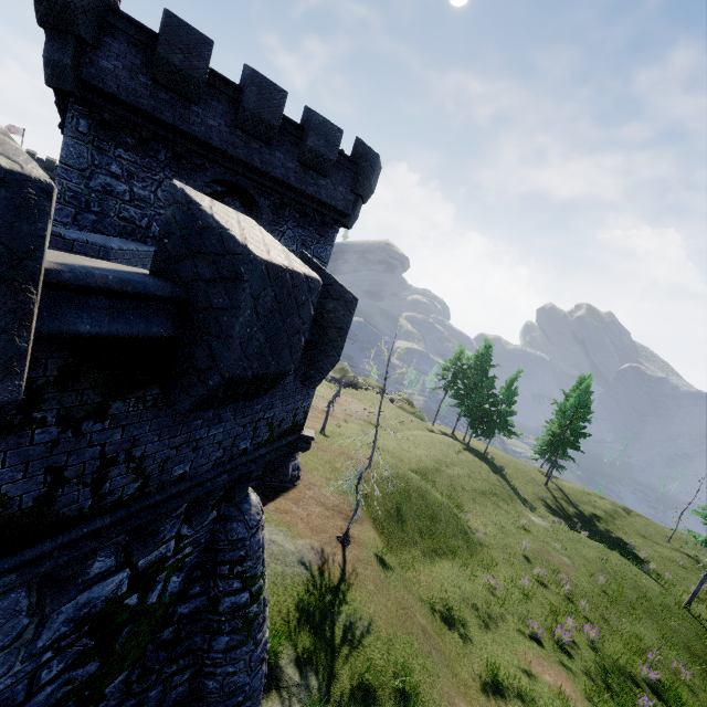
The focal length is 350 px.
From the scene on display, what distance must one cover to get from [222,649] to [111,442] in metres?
5.94

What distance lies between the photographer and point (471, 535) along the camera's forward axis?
21234 mm

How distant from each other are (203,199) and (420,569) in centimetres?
1734

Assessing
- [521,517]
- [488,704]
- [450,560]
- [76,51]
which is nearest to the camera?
[76,51]

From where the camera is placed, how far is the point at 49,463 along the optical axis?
3.04m

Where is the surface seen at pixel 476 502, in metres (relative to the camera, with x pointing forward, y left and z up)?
(26.81, -9.34, -11.27)

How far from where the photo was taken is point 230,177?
1302cm

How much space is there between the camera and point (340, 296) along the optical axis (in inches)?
251

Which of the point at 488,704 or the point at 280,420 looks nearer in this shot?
the point at 280,420

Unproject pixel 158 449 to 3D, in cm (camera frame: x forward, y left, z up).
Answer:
(408, 225, -110)

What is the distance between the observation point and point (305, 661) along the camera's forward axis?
944cm

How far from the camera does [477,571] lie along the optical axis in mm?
18328

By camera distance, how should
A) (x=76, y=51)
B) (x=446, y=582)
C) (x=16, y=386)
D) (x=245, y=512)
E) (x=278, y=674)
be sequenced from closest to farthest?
(x=16, y=386) < (x=245, y=512) < (x=278, y=674) < (x=76, y=51) < (x=446, y=582)

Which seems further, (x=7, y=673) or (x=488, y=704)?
(x=488, y=704)

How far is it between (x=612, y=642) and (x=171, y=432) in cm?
2208

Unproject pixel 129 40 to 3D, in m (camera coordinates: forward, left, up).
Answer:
(10.15, 6.42, 8.99)

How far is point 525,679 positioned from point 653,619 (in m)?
15.2

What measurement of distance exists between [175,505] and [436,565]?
16505 millimetres

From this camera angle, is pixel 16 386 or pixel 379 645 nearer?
pixel 16 386

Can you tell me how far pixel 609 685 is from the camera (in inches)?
553

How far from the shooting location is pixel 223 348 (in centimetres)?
355

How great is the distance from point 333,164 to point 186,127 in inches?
211

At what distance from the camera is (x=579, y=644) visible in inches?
617
